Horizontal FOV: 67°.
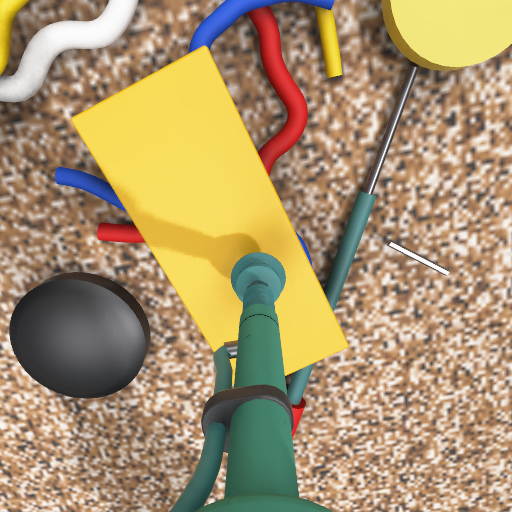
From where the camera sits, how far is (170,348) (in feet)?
1.241

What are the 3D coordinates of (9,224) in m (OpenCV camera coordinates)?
(-0.217, -0.028, 0.340)

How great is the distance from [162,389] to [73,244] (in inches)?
6.61

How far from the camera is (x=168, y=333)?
373mm

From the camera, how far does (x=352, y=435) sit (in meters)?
0.411

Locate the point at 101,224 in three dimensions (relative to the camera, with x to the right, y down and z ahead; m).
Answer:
(-0.131, -0.027, 0.328)

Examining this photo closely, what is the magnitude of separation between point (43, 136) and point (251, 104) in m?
0.172

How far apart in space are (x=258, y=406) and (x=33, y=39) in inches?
11.82

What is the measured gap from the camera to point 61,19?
291 mm

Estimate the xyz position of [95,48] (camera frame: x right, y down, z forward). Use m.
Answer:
(-0.118, -0.153, 0.285)

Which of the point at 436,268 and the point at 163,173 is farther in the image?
the point at 436,268

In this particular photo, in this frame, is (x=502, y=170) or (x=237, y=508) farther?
(x=502, y=170)

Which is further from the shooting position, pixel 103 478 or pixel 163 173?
pixel 103 478

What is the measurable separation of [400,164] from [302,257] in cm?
13.7

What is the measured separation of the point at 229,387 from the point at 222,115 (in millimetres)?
160

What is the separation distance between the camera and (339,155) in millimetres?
323

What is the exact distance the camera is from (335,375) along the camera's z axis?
0.388 m

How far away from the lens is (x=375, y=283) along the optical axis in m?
0.358

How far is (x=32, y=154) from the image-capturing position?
32.2cm

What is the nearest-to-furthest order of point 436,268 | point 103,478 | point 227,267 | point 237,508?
point 237,508
point 227,267
point 436,268
point 103,478

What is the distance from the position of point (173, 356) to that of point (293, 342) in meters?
0.154

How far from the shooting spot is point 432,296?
36.2 cm

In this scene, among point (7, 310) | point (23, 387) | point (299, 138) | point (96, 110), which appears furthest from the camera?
point (23, 387)
